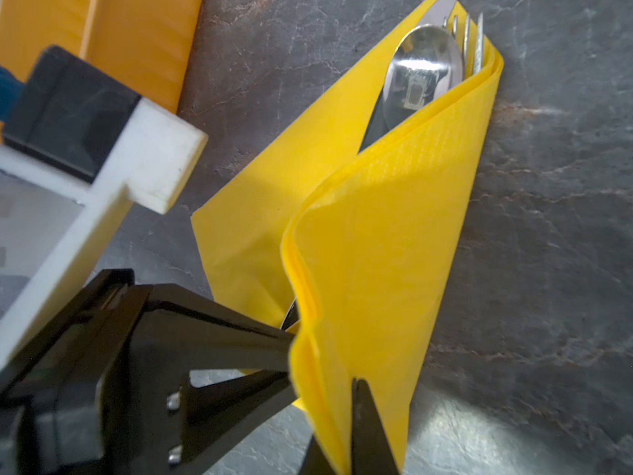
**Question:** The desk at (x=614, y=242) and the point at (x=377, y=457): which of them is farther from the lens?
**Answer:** desk at (x=614, y=242)

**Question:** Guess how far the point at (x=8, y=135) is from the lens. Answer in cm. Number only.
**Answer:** 9.3

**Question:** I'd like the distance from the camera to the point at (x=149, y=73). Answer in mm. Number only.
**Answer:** 209

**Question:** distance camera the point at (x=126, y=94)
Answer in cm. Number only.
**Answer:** 9.8

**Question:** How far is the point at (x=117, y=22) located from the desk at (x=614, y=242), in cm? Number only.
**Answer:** 26.2

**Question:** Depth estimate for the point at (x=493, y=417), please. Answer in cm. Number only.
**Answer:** 11.9

